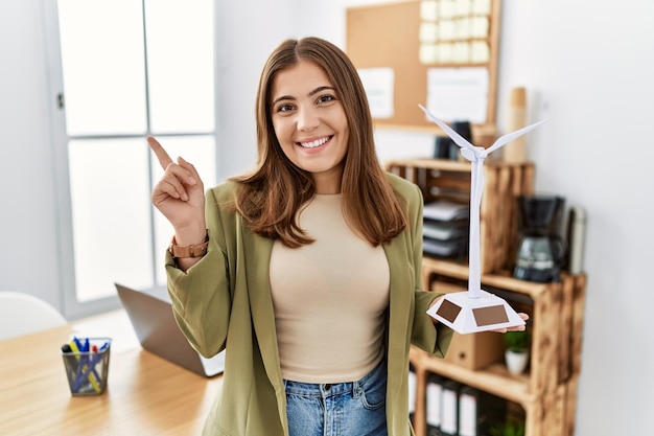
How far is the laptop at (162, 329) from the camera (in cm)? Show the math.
Edges: (115, 283), (218, 375)
Real span ≈ 36.5 cm
Apparent span = √((218 − 115)² + (375 − 283)²) = 138 px
Focal length ≈ 610 px
Depth = focal length × real span ÷ apparent span = 610 × 36.5 ÷ 138 = 161.3 cm
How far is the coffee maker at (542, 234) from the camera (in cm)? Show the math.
Edges: (545, 195), (538, 282)
Real span ≈ 34.3 cm
Apparent span = √((545 − 538)² + (282 − 195)²) = 87 px
Depth = focal length × real span ÷ apparent span = 610 × 34.3 ÷ 87 = 240.5 cm
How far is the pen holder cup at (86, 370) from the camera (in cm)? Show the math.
Edges: (86, 337), (86, 395)
Real span ≈ 14.0 cm
Apparent span = 395 − 337 = 58 px
Depth = focal length × real span ÷ apparent span = 610 × 14.0 ÷ 58 = 147.2 cm
